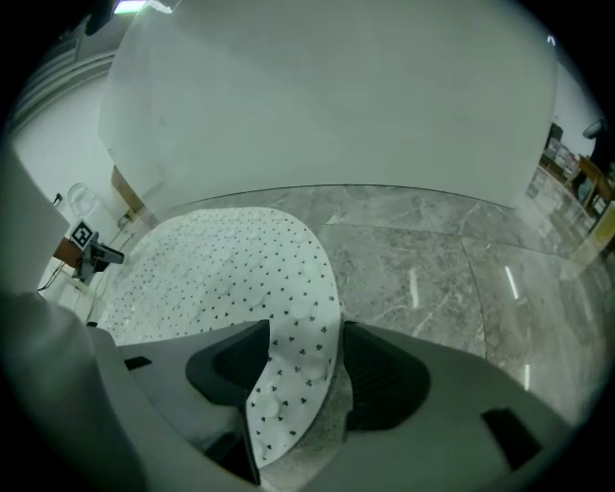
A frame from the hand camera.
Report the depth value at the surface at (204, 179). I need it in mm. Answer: Approx. 382 millimetres
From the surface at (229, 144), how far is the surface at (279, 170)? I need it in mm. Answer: Approx. 147 millimetres
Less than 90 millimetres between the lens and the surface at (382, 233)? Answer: Nope
